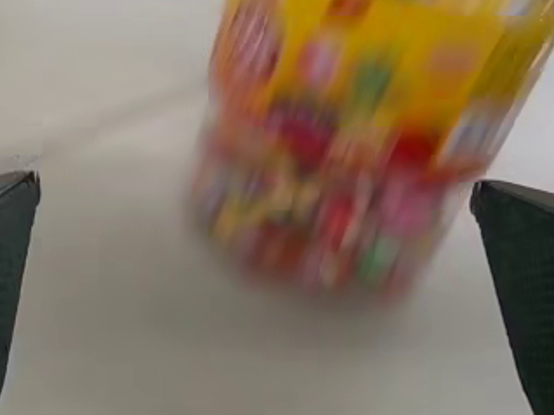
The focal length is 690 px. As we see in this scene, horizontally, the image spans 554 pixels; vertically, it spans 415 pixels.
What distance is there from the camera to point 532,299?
92 mm

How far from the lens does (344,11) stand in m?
0.251

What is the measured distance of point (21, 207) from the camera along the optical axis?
94mm

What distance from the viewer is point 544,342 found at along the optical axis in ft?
0.291
